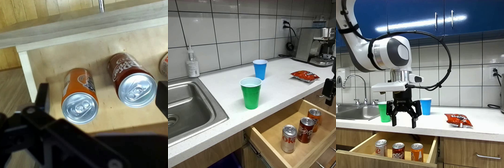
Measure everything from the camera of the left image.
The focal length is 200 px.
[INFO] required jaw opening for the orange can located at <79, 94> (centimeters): 5.0
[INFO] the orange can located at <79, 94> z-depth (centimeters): 28.7
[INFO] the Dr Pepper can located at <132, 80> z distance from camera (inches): 11.0
